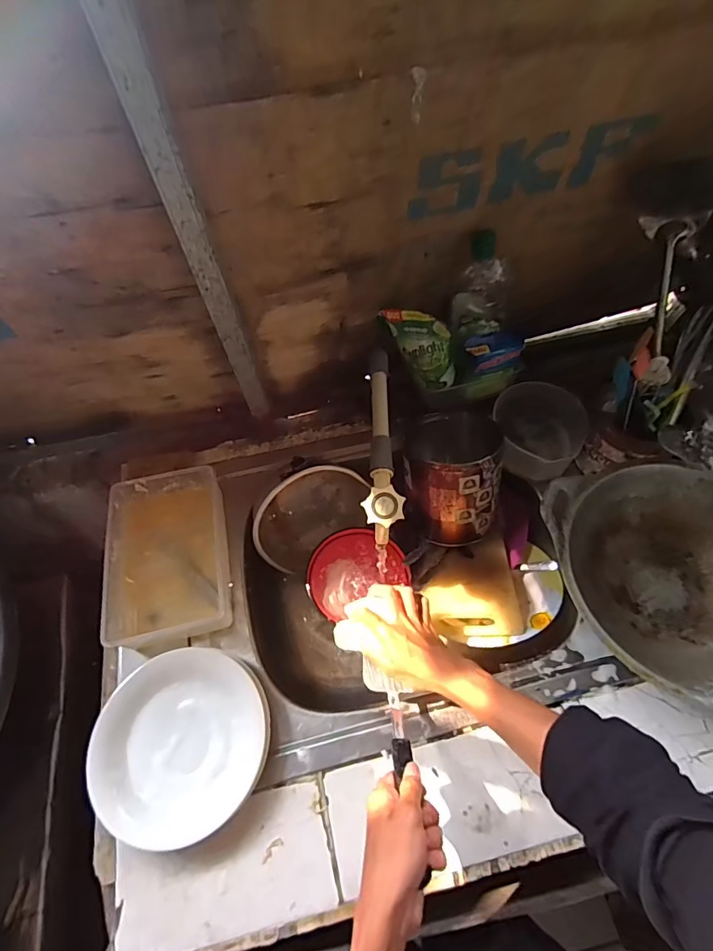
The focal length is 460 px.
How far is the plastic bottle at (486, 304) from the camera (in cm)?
65.3
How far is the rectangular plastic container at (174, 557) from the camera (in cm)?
64.2
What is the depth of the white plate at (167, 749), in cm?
53.4
